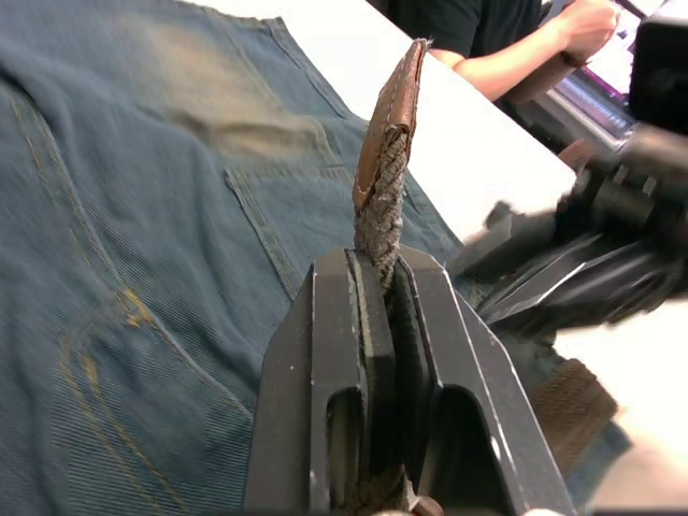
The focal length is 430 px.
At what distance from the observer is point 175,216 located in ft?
0.748

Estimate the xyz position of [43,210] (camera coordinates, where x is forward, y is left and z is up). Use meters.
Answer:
(0.194, 0.139, 0.022)

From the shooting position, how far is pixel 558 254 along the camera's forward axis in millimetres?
139

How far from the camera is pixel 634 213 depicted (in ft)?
0.468

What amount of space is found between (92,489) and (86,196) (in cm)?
13.7

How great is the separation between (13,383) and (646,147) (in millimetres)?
235

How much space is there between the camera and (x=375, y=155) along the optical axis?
8.5cm

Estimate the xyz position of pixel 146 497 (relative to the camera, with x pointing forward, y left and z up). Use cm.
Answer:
(14.2, 6.7, -8.2)

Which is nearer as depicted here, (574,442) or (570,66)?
(574,442)

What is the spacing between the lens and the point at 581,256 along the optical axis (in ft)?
0.448

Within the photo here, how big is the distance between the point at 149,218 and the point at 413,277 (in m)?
0.186

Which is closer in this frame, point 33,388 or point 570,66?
point 33,388

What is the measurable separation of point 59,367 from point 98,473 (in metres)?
0.042

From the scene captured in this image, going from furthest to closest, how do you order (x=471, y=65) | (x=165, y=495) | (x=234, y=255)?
(x=471, y=65), (x=234, y=255), (x=165, y=495)

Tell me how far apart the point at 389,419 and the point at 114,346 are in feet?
0.473

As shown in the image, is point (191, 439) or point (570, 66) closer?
point (191, 439)

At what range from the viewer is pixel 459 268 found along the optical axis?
0.544 feet

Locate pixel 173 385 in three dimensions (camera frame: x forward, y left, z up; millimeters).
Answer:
(168, 68, -51)

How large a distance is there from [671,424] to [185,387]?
13.78 inches

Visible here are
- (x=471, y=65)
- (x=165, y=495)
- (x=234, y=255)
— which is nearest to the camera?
(x=165, y=495)

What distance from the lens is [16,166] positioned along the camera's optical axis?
0.198 meters

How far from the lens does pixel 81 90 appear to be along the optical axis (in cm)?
24.3

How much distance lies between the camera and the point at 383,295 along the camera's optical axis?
0.072 meters
